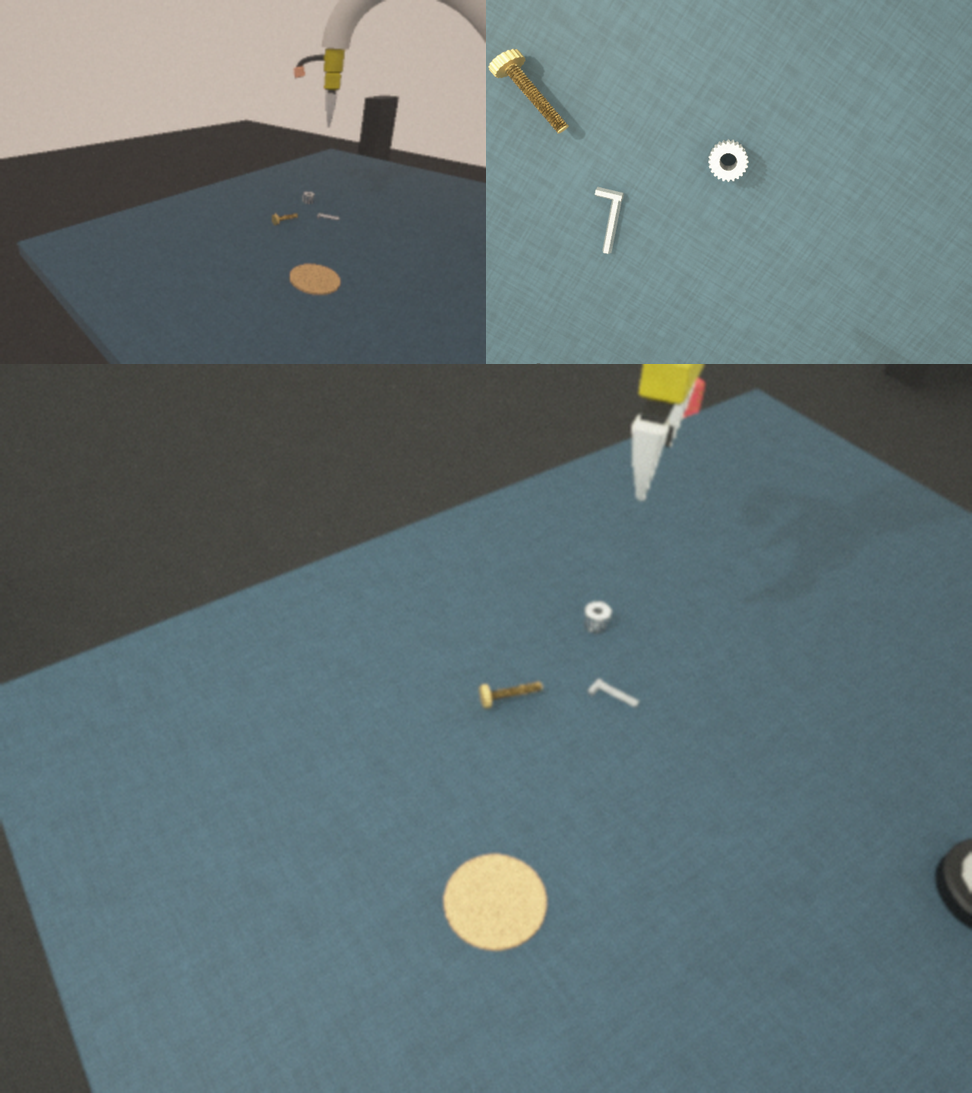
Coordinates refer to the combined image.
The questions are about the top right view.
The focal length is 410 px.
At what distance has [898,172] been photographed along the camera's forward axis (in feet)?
1.033

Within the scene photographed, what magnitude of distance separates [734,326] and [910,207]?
0.172 meters

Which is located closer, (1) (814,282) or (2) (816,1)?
(2) (816,1)

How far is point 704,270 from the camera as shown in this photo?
13.05 inches

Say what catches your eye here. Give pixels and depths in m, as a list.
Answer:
- gear (730, 169): 0.297 m
- bolt (514, 70): 0.286 m
- hex key (612, 215): 0.316 m

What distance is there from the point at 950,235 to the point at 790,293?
135mm

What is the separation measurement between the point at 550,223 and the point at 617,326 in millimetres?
101

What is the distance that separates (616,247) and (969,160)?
0.926 ft

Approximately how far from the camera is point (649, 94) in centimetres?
30.4

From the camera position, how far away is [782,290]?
33.5cm

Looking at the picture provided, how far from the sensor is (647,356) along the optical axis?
347 mm

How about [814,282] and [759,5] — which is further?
[814,282]

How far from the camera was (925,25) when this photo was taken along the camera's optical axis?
29.4 centimetres

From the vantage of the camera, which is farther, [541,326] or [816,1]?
[541,326]

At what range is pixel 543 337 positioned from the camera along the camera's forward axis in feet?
1.128

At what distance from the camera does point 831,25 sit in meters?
0.294

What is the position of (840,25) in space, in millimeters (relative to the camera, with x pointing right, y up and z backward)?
(80, 112, -294)

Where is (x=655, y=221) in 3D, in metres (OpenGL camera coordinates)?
(-0.058, -0.031, -0.323)
